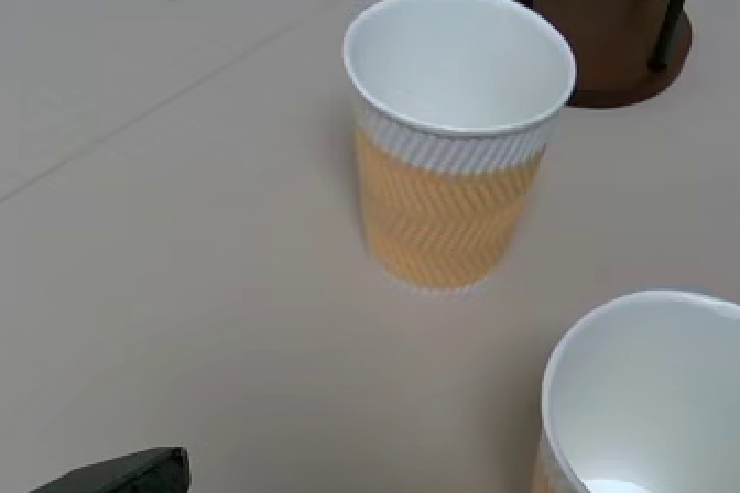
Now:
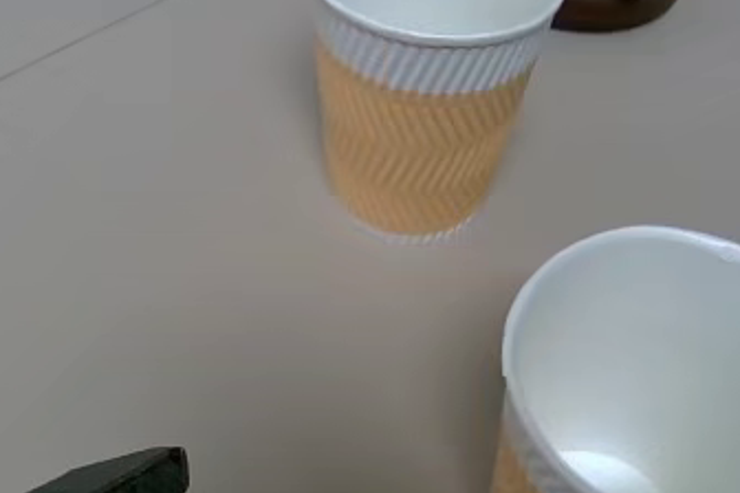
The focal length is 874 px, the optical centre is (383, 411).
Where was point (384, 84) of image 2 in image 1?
[419, 167]
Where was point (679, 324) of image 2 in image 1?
[684, 370]
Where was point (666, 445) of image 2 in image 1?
[678, 472]
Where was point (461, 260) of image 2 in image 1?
[486, 310]
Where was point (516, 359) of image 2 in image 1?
[552, 410]
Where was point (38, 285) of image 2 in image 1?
[111, 347]
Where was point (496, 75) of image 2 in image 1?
[515, 155]
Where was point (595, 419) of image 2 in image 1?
[615, 451]
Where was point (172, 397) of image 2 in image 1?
[239, 444]
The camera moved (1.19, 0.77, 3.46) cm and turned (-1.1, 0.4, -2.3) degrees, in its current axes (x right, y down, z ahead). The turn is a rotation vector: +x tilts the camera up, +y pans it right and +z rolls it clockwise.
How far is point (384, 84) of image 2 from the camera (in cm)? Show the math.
Match in image 1: (419, 167)
Lens distortion: small
Without the rotation = (419, 167) rotated by (1.1, -0.4, 2.3) degrees = (423, 150)
Parallax in y = 150 - 84 = 66 px
Pixels from centre = 150 - 411 = -261 px
Depth = (focal length * move down - pixels from centre * move ahead) / parallax = (874 * 0.77 - (-261) * 3.46) / 66 = (672.98 - (-903.06)) / 66 = 1576.04 / 66 = 23.9 cm
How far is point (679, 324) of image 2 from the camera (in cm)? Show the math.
Match in image 1: (684, 370)
Lens distortion: small
Without the rotation = (684, 370) rotated by (1.1, -0.4, 2.3) degrees = (679, 365)
Parallax in y = 365 - 324 = 41 px
Pixels from centre = 365 - 411 = -46 px
Depth = (focal length * move down - pixels from centre * move ahead) / parallax = (874 * 0.77 - (-46) * 3.46) / 41 = (672.98 - (-159.16)) / 41 = 832.14 / 41 = 20.3 cm
